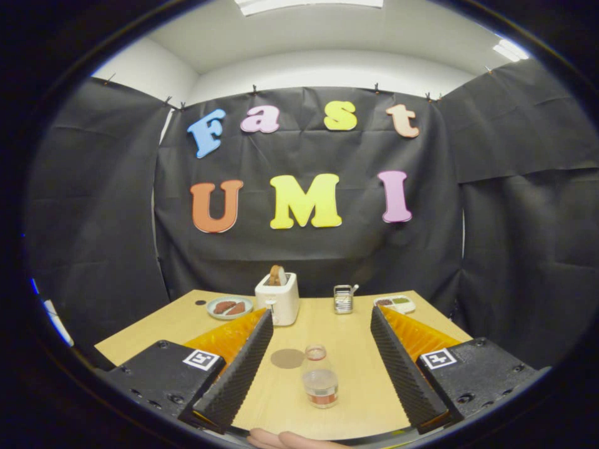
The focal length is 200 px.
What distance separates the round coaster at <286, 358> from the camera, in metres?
about 0.420 metres
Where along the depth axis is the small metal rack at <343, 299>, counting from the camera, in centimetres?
about 71.0 centimetres
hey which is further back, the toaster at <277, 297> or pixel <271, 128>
pixel <271, 128>
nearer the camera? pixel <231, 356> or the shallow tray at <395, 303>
pixel <231, 356>
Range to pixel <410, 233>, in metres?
about 0.938 metres
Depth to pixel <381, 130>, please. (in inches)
about 38.9 inches
